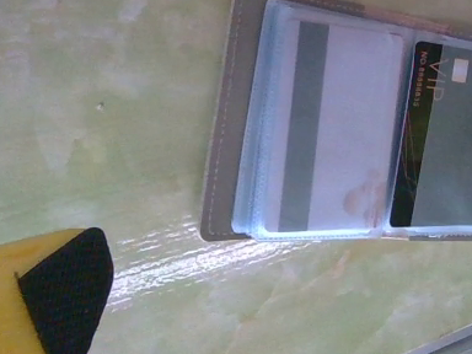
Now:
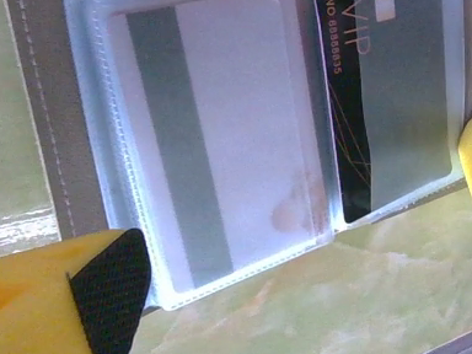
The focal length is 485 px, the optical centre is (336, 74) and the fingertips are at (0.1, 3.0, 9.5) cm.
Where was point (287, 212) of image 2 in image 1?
[356, 199]
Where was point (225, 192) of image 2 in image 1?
[320, 164]
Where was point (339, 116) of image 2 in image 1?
[408, 139]
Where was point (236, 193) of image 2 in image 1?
[326, 169]
